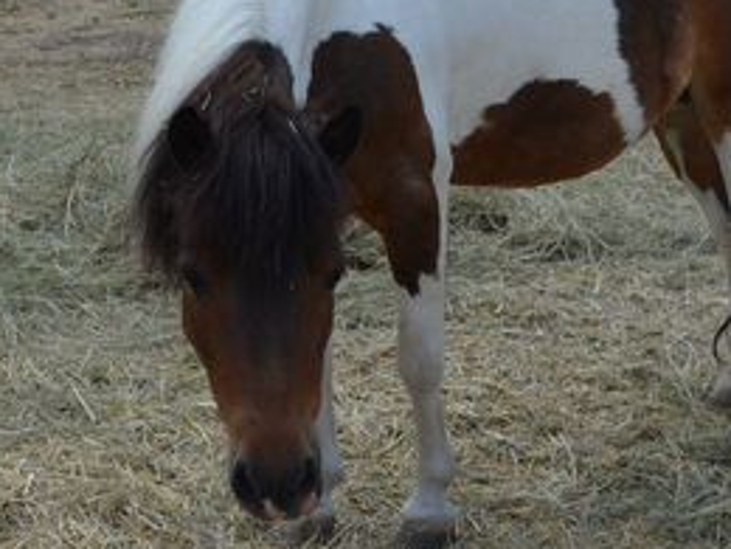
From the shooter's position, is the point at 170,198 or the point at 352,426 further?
the point at 352,426

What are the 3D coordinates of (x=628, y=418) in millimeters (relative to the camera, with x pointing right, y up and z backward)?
(591, -322, -3862)

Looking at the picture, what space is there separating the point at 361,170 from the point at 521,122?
0.45 metres

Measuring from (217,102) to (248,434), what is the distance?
52 centimetres

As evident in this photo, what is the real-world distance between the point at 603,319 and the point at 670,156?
22.8 inches

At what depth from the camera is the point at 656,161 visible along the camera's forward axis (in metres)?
5.83

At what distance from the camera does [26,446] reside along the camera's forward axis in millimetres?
3756

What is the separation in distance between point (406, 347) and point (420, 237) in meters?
0.23

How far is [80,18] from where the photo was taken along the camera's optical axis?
28.1 feet

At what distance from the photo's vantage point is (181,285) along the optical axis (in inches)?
109

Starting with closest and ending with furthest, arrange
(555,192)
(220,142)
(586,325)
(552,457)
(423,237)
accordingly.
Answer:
(220,142), (423,237), (552,457), (586,325), (555,192)

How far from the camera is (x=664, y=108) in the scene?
3.58m

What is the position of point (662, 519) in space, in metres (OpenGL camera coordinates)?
(0.58, -0.48, -3.36)

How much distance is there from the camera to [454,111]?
3.24 metres

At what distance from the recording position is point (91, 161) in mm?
5494

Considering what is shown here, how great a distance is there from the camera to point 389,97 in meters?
3.04

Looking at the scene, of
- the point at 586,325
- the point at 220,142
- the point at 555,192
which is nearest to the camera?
the point at 220,142

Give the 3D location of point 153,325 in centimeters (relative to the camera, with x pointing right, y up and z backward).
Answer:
(-54, -13, -444)

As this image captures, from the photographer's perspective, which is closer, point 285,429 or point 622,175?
point 285,429

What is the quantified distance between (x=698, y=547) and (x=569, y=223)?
1873 mm

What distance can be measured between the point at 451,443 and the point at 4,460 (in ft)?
3.08

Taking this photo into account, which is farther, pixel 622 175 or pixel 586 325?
pixel 622 175

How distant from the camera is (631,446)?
12.2ft
